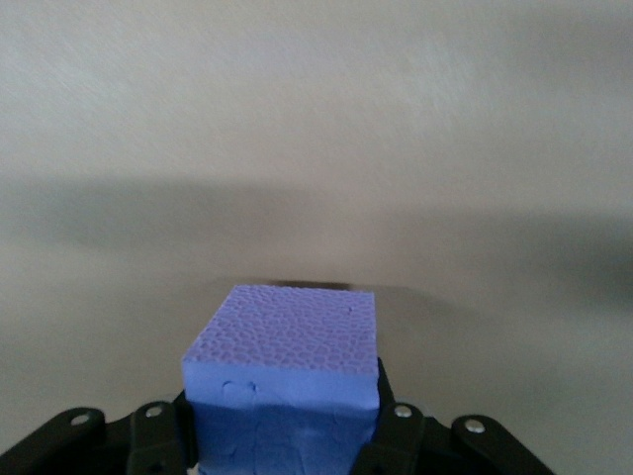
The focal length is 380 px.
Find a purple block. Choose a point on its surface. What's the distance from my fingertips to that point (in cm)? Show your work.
Where the fingertips would meet: at (295, 386), depth ≈ 16.4 cm
Purple block: at (280, 371), depth ≈ 11.1 cm
Forward = object depth − fingertip depth = 11.1 − 16.4 = -5.3 cm
Right of the fingertips ≈ -0.1 cm
Down from the fingertips ≈ -2.5 cm
Total distance = √(forward² + right² + down²) = √((-5.3)² + (-0.1)² + (-2.5)²) = 5.9 cm
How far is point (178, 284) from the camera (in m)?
0.186
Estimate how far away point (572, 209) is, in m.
0.174
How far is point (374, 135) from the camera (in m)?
0.167
